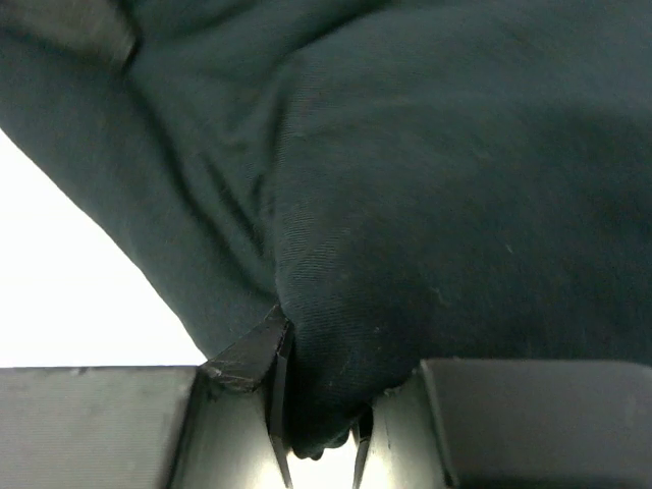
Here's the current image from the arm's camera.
Estimate the real-world distance between the spot at pixel column 609, row 439 and the spot at pixel column 254, row 312. Tell me briefly.

roughly 14.0 cm

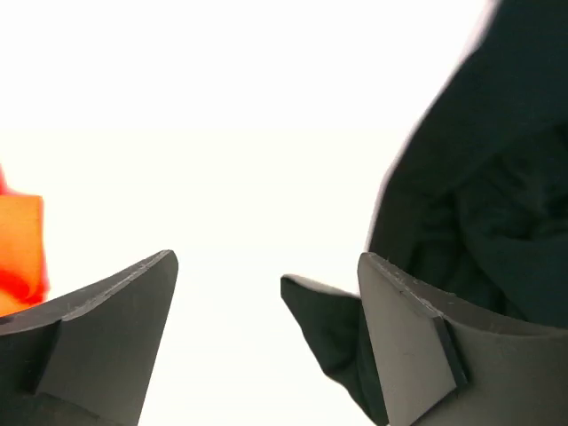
Estimate the real-world distance between the spot at pixel column 396, row 230 and the spot at pixel column 352, row 163. Tell me briefly.

roughly 6.8 cm

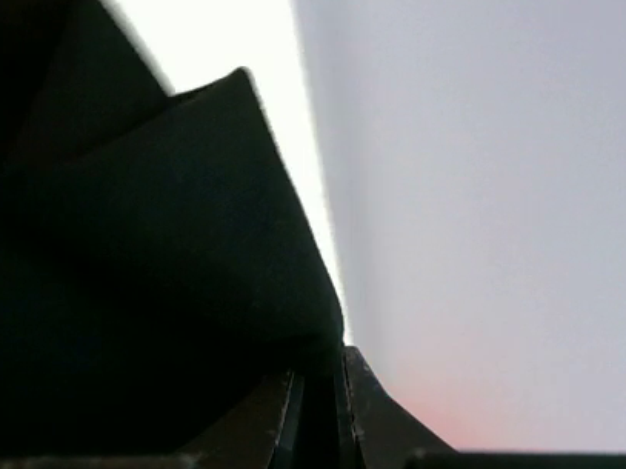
Estimate the real-world distance between the spot at pixel column 529, row 180 and the spot at pixel column 97, row 351. Tell me briefly.

roughly 28.9 cm

